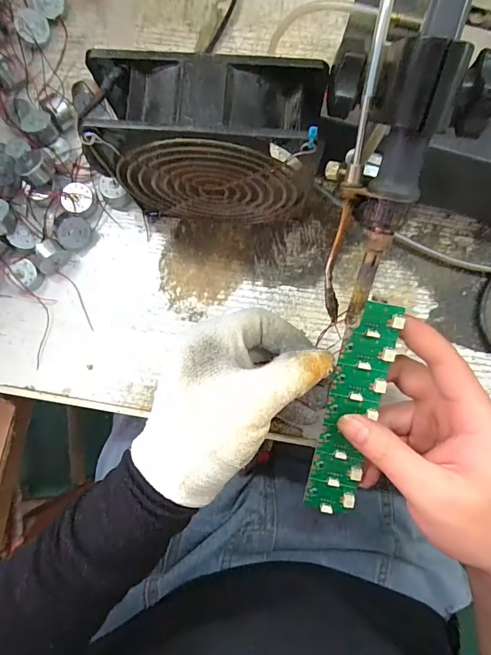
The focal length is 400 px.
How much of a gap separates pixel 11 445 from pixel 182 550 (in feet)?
0.649

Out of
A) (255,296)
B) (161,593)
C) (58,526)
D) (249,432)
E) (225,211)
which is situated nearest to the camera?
(249,432)

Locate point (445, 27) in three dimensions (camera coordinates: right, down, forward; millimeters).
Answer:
(75, -112, 147)

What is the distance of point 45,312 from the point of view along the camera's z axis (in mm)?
302

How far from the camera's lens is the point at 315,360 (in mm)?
217

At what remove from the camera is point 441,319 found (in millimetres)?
295

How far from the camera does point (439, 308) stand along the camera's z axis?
295mm

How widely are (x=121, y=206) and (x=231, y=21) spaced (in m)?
0.175

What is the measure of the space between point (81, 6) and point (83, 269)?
217 mm

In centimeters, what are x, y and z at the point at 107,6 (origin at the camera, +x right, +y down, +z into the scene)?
(-11.2, -26.2, 32.3)

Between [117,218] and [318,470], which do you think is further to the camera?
[117,218]

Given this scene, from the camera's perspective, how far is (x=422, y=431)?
249 millimetres

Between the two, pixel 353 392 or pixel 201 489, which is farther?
pixel 353 392

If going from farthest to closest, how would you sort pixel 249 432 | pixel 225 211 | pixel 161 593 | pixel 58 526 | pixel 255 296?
pixel 161 593 → pixel 255 296 → pixel 225 211 → pixel 58 526 → pixel 249 432

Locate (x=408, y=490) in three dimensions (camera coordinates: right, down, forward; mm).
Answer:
(88, 88, 214)

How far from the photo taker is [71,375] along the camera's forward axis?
0.299m

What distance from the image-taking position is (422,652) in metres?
0.362

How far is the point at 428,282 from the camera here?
29.8 cm

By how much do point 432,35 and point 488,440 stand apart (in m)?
0.188

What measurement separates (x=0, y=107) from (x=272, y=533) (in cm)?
42.0

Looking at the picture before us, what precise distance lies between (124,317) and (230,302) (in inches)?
3.22

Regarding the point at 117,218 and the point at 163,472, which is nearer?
the point at 163,472

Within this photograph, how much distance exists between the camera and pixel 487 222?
11.80 inches
